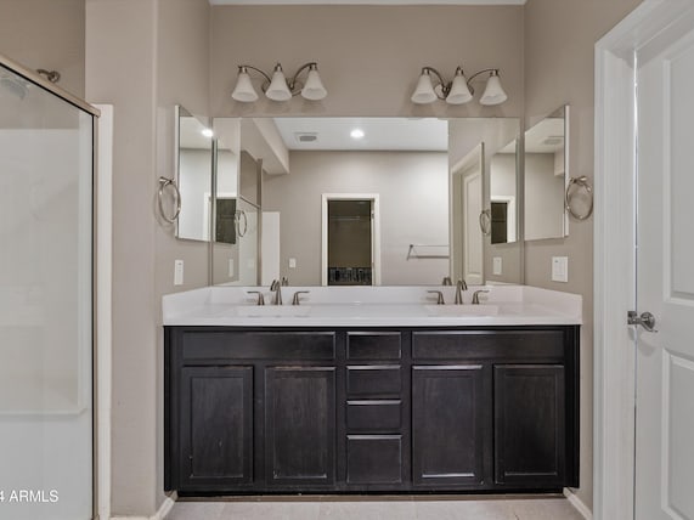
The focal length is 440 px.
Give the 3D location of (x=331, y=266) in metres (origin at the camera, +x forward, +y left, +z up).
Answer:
(2.62, 0.09, -0.04)

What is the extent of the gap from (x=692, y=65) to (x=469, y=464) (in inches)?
69.6

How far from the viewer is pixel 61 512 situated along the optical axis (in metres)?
1.75

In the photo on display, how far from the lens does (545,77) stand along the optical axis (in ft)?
7.53

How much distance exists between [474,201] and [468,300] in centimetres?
59

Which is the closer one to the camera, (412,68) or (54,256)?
(54,256)

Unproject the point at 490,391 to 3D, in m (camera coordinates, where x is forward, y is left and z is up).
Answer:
(1.99, -0.65, -0.60)

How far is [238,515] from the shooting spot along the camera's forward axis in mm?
1983

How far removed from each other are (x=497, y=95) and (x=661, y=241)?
1.23 m

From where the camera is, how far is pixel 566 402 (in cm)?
198

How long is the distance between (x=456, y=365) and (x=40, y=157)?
6.11 feet

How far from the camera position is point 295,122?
261cm

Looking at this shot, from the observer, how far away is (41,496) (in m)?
1.69

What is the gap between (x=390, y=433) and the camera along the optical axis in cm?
200

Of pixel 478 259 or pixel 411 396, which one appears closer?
pixel 411 396

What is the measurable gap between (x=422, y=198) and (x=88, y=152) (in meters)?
1.68

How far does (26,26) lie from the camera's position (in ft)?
7.82

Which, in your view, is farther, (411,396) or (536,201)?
(536,201)

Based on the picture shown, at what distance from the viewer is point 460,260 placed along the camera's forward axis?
2.58m

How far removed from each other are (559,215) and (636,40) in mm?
779

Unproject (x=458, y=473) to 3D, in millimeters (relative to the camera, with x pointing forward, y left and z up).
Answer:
(1994, -506, -963)
